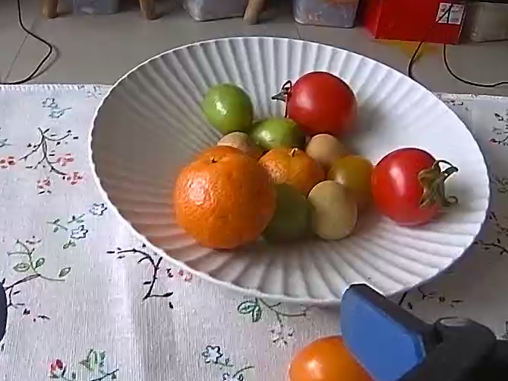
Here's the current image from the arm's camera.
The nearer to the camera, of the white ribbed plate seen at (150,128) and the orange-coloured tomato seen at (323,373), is the orange-coloured tomato.
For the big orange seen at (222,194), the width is 4cm.
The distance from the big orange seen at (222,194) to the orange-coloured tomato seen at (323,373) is 8cm.
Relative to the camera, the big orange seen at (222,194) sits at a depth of 22cm.
